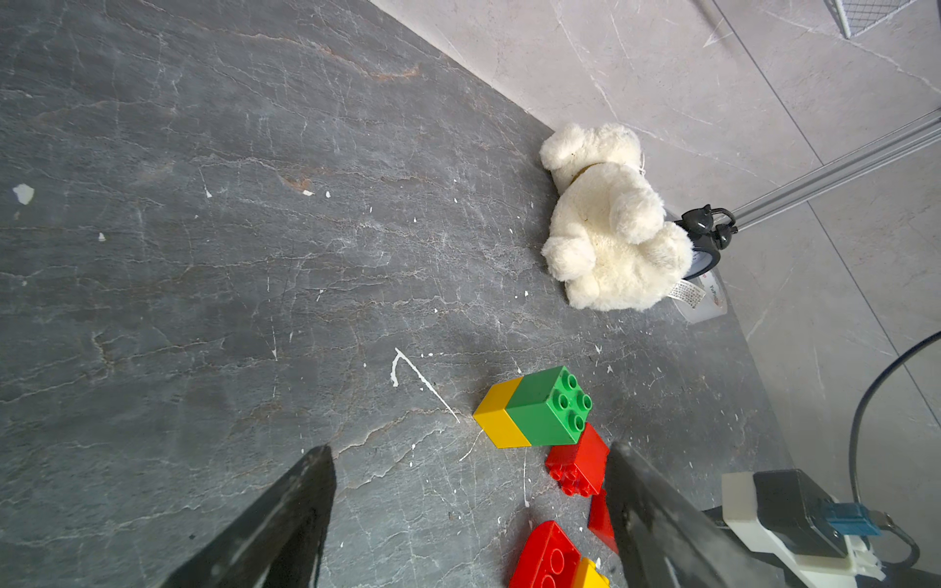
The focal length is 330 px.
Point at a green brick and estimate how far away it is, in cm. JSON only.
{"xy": [550, 405], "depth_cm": 19.8}
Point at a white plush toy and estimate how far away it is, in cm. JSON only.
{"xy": [619, 256], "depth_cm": 35.1}
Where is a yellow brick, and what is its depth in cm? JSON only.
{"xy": [491, 417], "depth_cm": 24.0}
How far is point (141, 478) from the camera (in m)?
0.148
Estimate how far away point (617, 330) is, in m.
0.414
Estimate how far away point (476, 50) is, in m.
0.460
